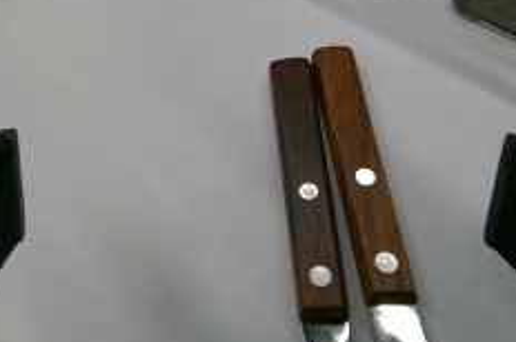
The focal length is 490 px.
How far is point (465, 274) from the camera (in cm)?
13.3
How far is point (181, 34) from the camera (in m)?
0.218
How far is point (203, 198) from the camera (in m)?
0.160
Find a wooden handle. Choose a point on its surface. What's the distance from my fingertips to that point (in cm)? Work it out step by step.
Where the fingertips would meet: pixel (242, 137), depth ≈ 11.2 cm
Wooden handle: pixel (314, 236), depth ≈ 13.6 cm
Forward = object depth − fingertip depth = 13.6 − 11.2 = 2.4 cm
Right of the fingertips ≈ 2.2 cm
Down from the fingertips ≈ 2.9 cm
Total distance = √(forward² + right² + down²) = √(2.4² + 2.2² + 2.9²) = 4.4 cm
